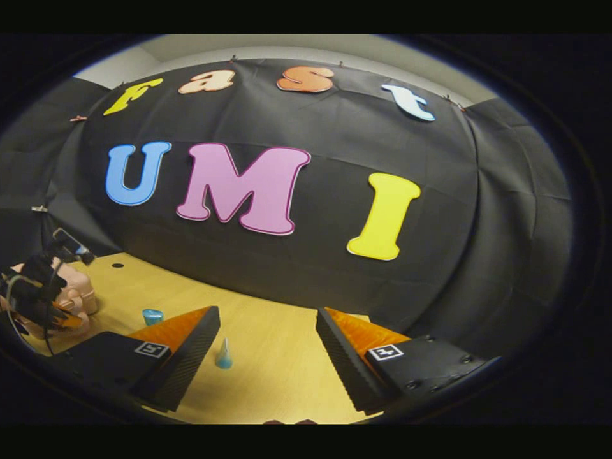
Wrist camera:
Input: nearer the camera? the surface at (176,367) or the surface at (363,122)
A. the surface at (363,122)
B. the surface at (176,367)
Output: B
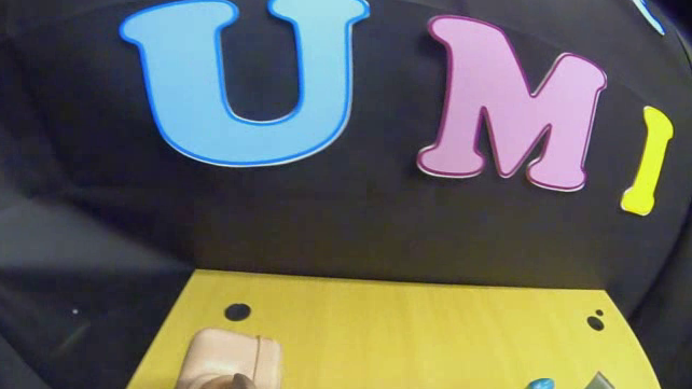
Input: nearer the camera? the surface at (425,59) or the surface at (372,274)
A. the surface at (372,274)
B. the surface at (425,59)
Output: B
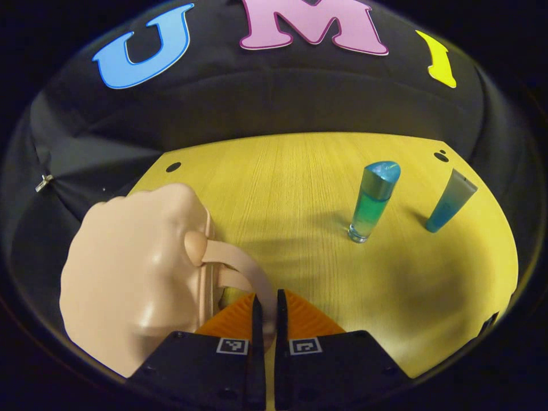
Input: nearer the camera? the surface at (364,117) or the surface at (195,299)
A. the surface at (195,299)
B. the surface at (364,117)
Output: A
